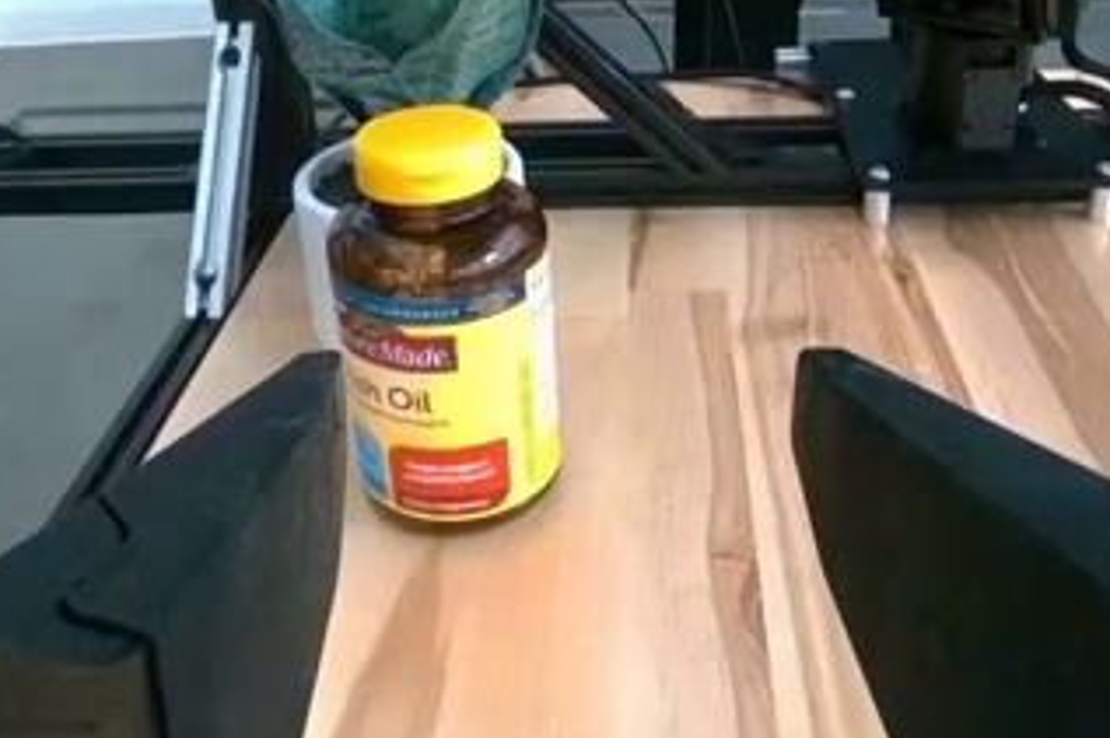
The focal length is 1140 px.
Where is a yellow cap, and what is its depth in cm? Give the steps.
Pixel: (432, 148)
Edges: (355, 155), (502, 155)
Apparent size = 502 − 355 = 147 px
Physical size ≈ 4.4 cm
Depth = focal length × physical size ÷ apparent size = 1140 × 4.4 ÷ 147 = 34.1 cm
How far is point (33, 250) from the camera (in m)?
2.437
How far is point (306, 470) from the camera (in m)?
0.086
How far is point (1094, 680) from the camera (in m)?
0.063
